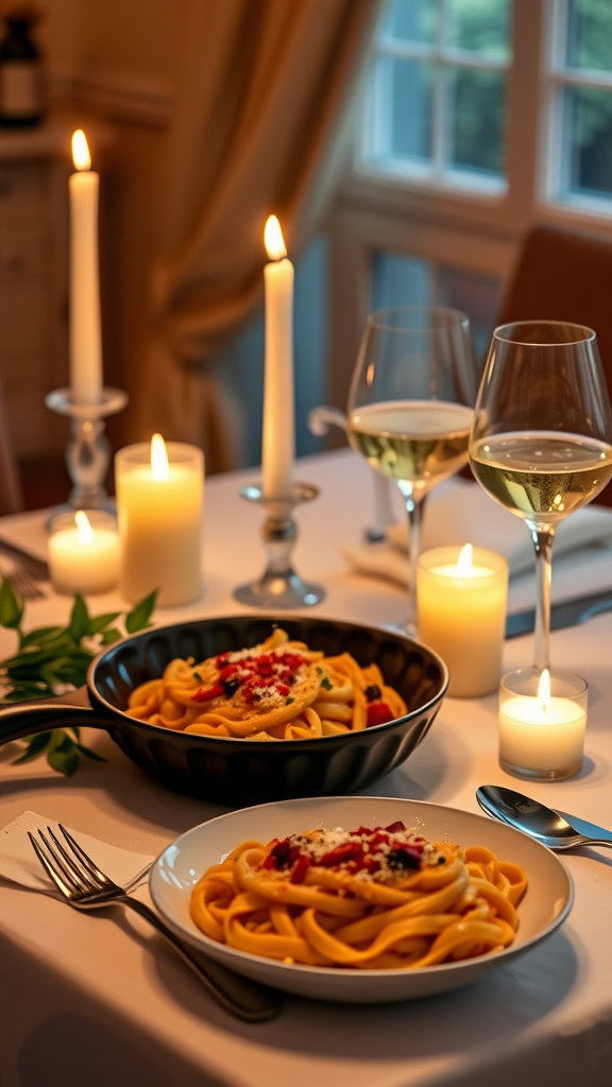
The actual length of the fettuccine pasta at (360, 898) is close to 17.2 centimetres.
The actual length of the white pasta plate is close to 23.1 centimetres.
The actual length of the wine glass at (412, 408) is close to 24.1 centimetres.
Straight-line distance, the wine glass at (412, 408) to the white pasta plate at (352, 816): 43.3 centimetres.
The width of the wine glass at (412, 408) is 9.1 centimetres.
